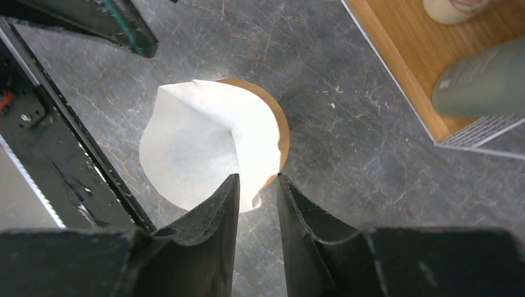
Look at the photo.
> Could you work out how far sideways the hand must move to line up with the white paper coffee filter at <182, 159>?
Lining my fingers up with the white paper coffee filter at <182, 159> takes a sideways move of 5.6 cm to the left.
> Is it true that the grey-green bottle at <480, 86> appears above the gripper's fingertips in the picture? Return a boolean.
True.
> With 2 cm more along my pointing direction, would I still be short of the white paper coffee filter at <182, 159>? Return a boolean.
True
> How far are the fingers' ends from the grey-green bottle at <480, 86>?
The grey-green bottle at <480, 86> lies roughly 26.5 cm from the fingertips.
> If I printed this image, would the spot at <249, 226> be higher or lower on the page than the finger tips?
The spot at <249, 226> is lower in the image.
